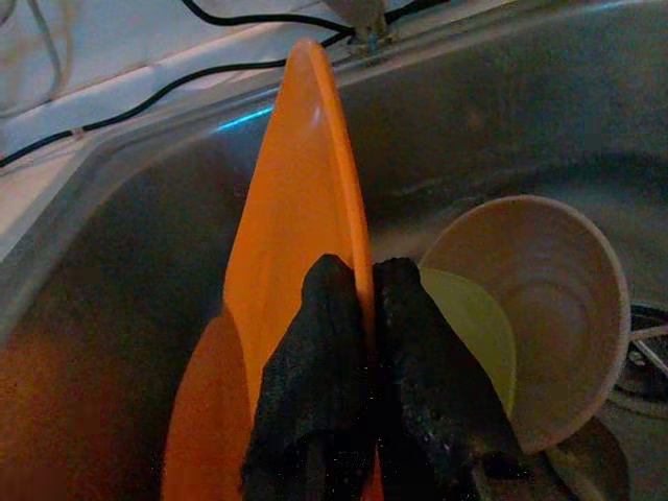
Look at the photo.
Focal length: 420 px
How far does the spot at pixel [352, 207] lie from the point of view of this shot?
~8.8 centimeters.
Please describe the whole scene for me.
The view looks down into a dim metal sink, where two black gripper fingers pinch an upright orange dish. A yellow-green dish and a tilted beige bowl lie to the right, near the drain. Dark cables run along the light-coloured surface behind the sink.
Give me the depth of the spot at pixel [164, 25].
~37.9 centimeters.
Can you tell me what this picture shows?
A gripper with black fingers is holding the edge of an orange dish in a metal sink with other dishes in it.
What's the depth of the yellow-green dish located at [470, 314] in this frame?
~26.8 centimeters.
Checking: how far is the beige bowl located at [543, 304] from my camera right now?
~27.5 centimeters.
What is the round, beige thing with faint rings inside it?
It looks like a bowl lying tilted on its side.
